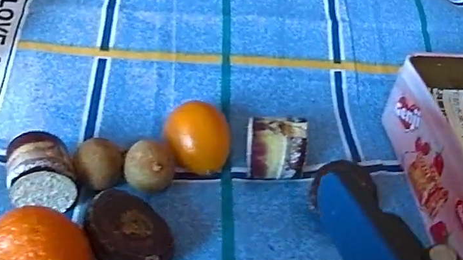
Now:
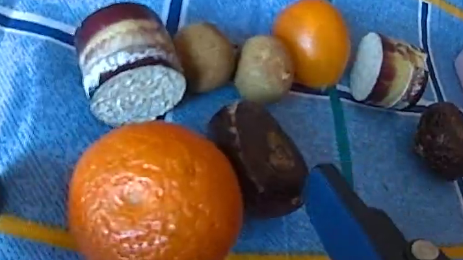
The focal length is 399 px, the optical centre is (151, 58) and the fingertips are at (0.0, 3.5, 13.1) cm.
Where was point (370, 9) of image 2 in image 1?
[272, 94]
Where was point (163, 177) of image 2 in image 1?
[19, 234]
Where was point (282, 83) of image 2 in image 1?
[156, 174]
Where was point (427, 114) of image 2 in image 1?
[316, 176]
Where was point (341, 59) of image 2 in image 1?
[219, 147]
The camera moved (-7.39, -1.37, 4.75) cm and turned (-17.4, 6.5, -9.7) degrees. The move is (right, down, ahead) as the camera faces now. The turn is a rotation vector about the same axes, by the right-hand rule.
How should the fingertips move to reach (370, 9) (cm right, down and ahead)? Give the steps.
In image 1: (272, 94)
Lens distortion: too large to triangulate
Estimated depth ≈ 20.0 cm
Right of the camera ≈ 12.3 cm
Down from the camera ≈ -2.8 cm
Offset = (right, down, depth) - fingertips = (12.3, -2.8, 20.0) - (0.0, 3.5, 13.1) = (12.3, -6.3, 6.9) cm
Between the fingers? no
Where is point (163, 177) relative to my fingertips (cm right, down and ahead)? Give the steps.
In image 1: (19, 234)
Lens distortion: too large to triangulate
Estimated depth ≈ 9.1 cm
Right of the camera = (x - centre x) · depth / focal length = (163 - 151) · 9.1 / 399 = 0.3 cm
Down from the camera = (y - centre y) · depth / focal length = (177 - 58) · 9.1 / 399 = 2.7 cm
Offset = (right, down, depth) - fingertips = (0.3, 2.7, 9.1) - (0.0, 3.5, 13.1) = (0.3, -0.8, -4.0) cm
Between the fingers? maybe
